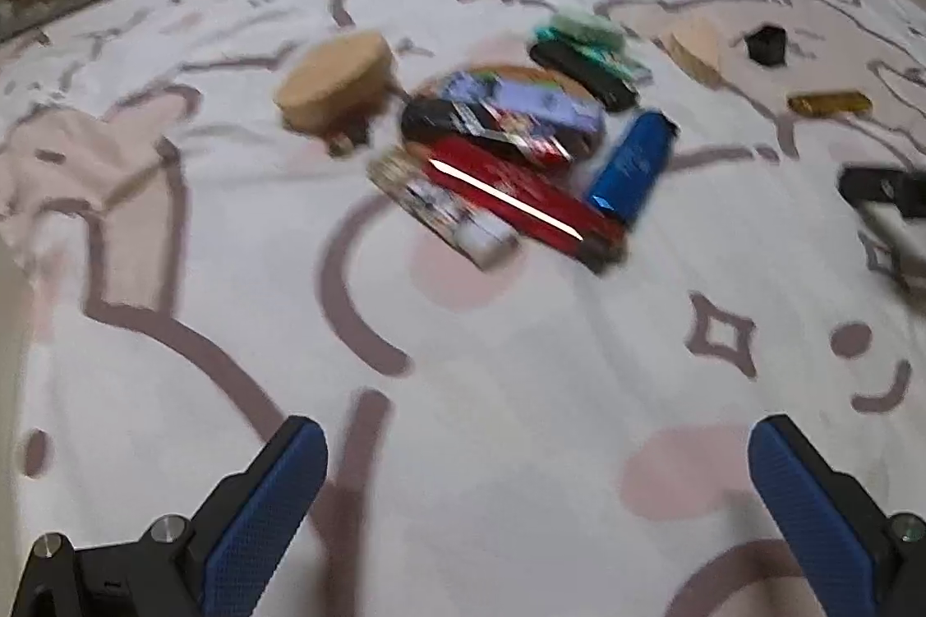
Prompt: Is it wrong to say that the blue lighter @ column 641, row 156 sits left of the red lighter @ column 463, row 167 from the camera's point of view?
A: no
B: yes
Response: B

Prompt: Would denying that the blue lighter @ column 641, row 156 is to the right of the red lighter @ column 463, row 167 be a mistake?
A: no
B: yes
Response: B

